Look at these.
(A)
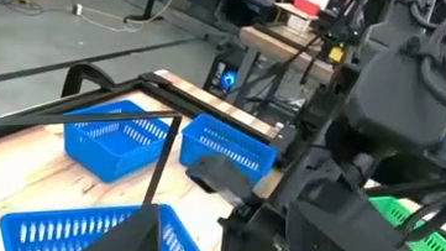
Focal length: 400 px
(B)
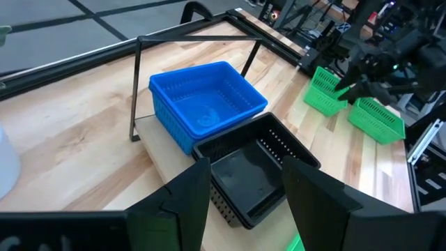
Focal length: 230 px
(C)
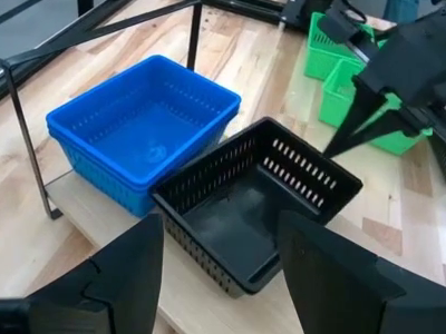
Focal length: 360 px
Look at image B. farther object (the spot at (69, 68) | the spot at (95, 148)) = spot at (69, 68)
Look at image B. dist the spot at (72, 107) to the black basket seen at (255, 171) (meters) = 0.31
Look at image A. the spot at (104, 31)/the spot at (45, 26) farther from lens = spot at (104, 31)
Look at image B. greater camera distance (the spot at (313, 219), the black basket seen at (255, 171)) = black basket seen at (255, 171)
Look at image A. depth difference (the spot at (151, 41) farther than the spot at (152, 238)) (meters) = 3.96
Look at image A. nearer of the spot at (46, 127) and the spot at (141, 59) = spot at (46, 127)
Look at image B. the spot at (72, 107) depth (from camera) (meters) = 0.36
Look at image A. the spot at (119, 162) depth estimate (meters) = 0.52
